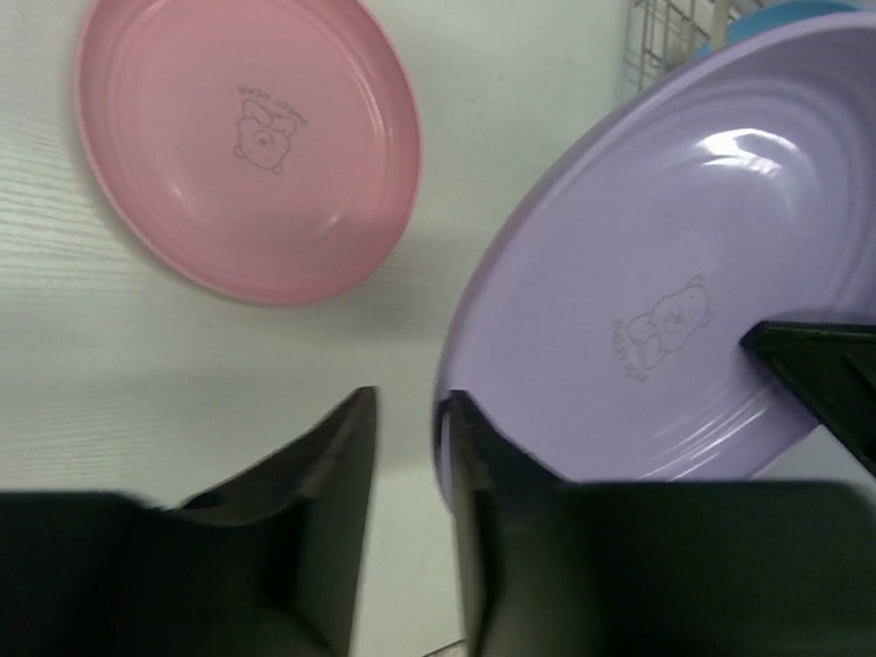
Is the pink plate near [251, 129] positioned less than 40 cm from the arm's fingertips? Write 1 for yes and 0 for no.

1

